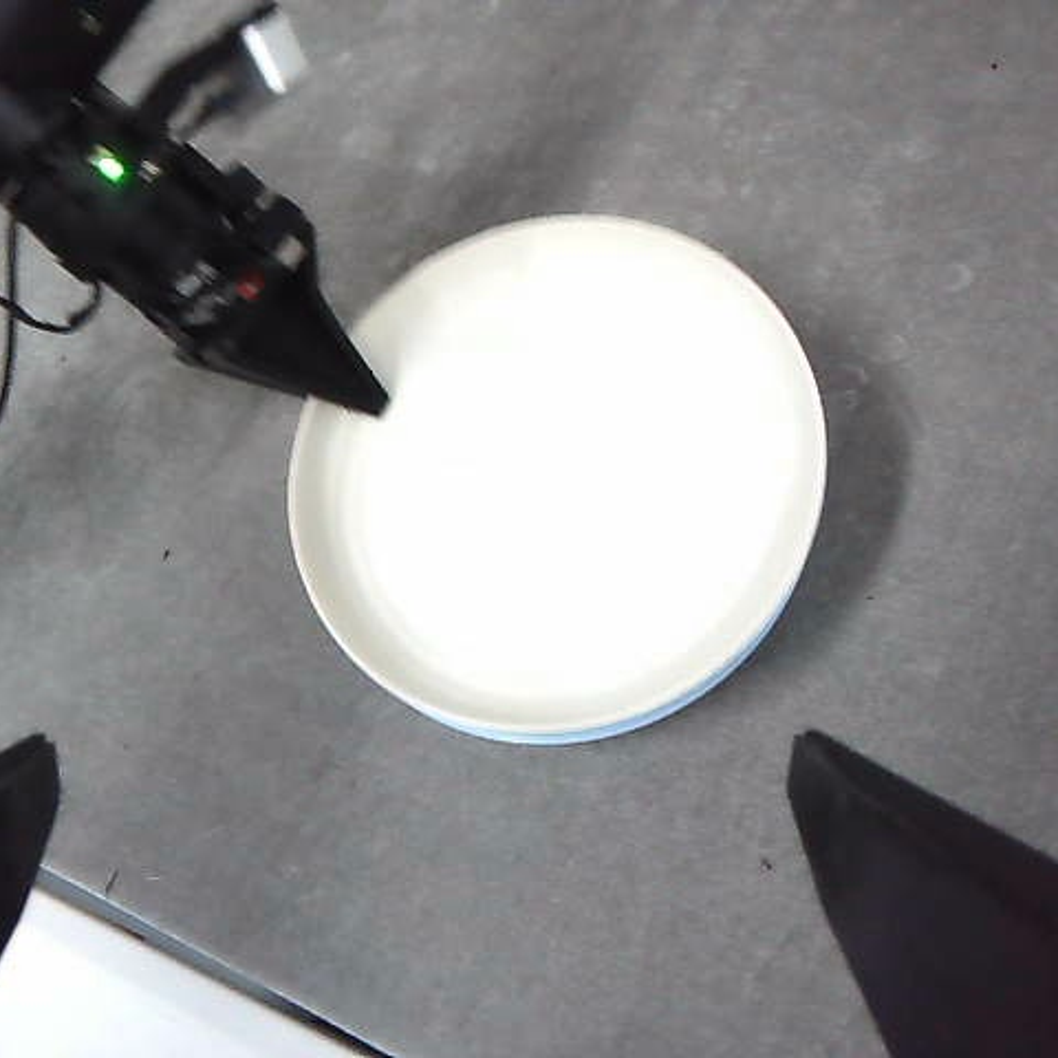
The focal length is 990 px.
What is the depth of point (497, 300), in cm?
44.2
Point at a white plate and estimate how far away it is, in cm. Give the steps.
Location: (554, 545)
Edges: (417, 706), (709, 249)
Span in pixels = sqrt((709 - 417)**2 + (706 - 249)**2) = 542 px
Actual span ~ 21.2 cm
Depth = focal length * actual span / span in pixels = 990 * 21.2 / 542 = 38.7 cm
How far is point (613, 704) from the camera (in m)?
0.364
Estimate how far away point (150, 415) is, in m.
0.554
